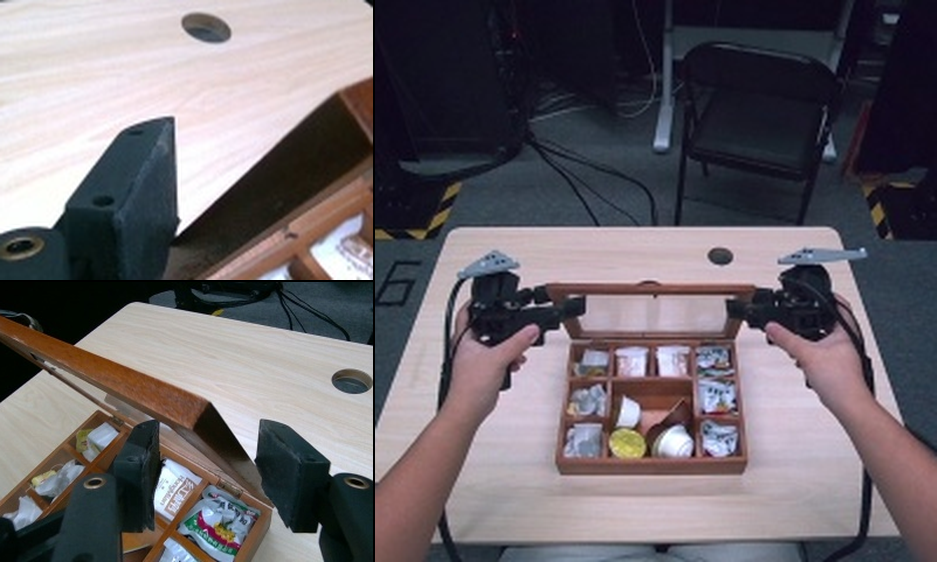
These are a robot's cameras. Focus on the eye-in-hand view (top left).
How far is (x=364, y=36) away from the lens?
1.823ft

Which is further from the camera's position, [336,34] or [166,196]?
[336,34]

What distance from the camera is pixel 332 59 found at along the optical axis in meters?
0.508

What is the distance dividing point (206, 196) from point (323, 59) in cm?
23.1

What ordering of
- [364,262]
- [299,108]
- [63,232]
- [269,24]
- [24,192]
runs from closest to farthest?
1. [63,232]
2. [364,262]
3. [24,192]
4. [299,108]
5. [269,24]

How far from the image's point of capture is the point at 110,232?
72 mm

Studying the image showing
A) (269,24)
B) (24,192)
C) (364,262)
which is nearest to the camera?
(364,262)

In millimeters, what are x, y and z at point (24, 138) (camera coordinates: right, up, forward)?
(-105, 1, 355)

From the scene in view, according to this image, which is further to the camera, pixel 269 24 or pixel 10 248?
pixel 269 24

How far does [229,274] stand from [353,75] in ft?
1.027

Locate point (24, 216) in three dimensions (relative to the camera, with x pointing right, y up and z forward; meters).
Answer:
(-0.093, -0.044, 0.314)

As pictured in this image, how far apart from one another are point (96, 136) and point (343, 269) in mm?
191

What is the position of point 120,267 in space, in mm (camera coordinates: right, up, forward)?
(-9, -18, 74)

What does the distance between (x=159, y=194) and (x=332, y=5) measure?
1.824 feet

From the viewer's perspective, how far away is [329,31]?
21.46 inches

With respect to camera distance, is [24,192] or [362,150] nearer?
[362,150]

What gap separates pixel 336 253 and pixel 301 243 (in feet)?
0.101

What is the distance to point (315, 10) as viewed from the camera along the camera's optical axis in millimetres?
570

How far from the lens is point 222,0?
1.758 feet

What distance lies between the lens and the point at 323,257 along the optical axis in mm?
283

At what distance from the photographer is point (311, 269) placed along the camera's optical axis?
0.265m

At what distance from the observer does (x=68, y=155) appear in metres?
0.352

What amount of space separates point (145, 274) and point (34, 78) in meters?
0.337
